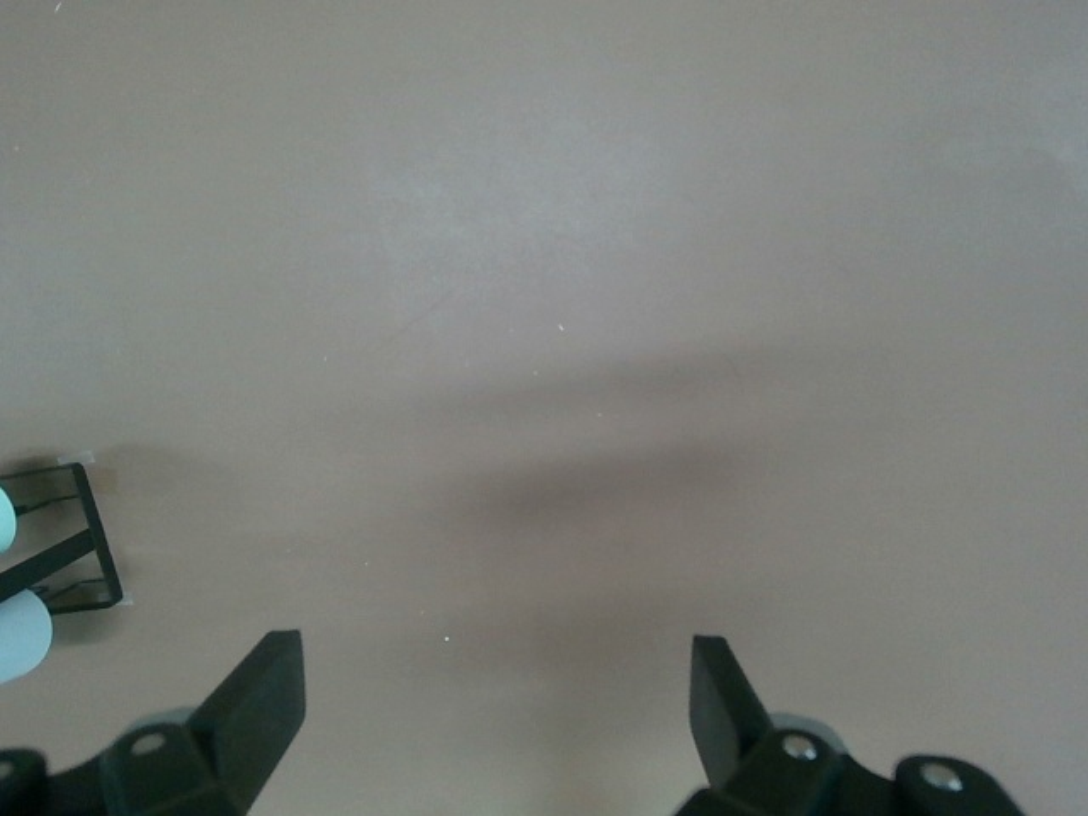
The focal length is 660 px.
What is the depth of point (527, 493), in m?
0.569
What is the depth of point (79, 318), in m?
0.540
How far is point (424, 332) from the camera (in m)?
0.543
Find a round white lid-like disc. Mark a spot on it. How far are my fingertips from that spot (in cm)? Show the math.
Where the fingertips would meet: pixel (504, 650), depth: about 16.4 cm
Round white lid-like disc: pixel (28, 653), depth: about 49.5 cm
Ahead = object depth - fingertip depth = 49.5 - 16.4 = 33.1 cm
Right of the fingertips: about -38.4 cm
Down from the fingertips: about 12.5 cm
Distance = sqrt(ahead^2 + right^2 + down^2) = sqrt(33.1^2 + (-38.4)^2 + 12.5^2) = 52.2 cm
